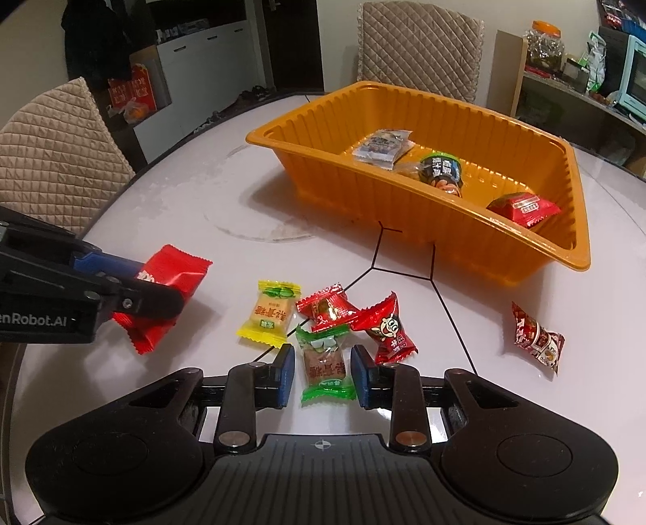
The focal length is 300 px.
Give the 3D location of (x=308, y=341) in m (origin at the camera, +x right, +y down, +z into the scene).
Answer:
(-0.007, 0.031, 0.149)

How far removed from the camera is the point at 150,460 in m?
0.044

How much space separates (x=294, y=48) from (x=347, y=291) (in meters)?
3.082

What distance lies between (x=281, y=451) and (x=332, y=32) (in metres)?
1.429

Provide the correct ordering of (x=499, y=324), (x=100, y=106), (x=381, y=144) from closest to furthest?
(x=499, y=324) → (x=381, y=144) → (x=100, y=106)

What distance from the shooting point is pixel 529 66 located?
1.936ft

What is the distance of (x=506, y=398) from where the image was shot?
0.067 metres

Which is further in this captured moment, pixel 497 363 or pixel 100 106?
pixel 100 106

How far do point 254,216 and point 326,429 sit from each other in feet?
0.640

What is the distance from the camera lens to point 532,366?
0.528 ft

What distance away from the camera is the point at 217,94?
7.041ft

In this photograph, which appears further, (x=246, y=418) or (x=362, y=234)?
(x=362, y=234)

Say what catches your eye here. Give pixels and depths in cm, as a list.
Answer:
- green-wrapped candy (325, 360): 14.3 cm
- dark packet (442, 172): 26.3 cm
- yellow candy (269, 315): 18.8 cm
- orange tray (440, 238): 21.3 cm
- grey packet (382, 148): 28.3 cm
- separate red packet (537, 337): 15.4 cm

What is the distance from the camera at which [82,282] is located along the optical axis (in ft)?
0.303

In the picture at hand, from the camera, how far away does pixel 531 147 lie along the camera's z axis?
250 mm

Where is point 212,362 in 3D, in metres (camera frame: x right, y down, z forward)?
(-0.073, 0.055, 0.184)

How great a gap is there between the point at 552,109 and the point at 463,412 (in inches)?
56.62

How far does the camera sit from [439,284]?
0.209 metres
